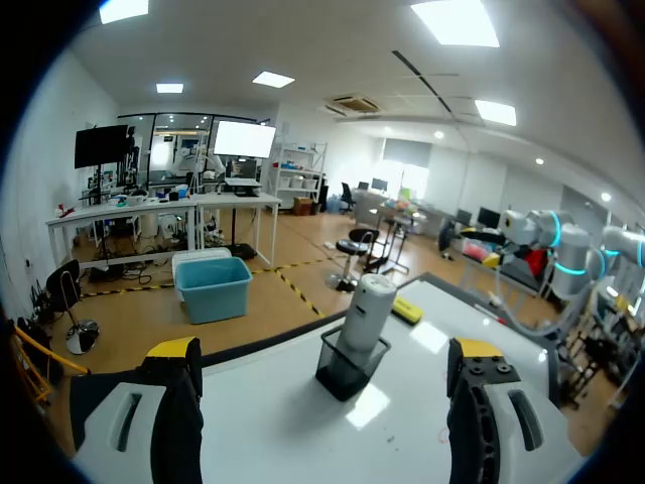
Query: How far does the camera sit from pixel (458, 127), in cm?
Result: approx. 292.6 centimeters
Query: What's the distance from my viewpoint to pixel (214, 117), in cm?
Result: approx. 406.3 centimeters
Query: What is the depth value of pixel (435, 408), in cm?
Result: approx. 25.6 centimeters
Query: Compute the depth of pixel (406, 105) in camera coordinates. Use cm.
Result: approx. 299.6 centimeters
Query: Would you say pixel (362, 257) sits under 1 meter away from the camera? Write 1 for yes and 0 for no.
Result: 0
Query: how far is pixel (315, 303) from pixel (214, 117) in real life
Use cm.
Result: approx. 519.9 centimeters
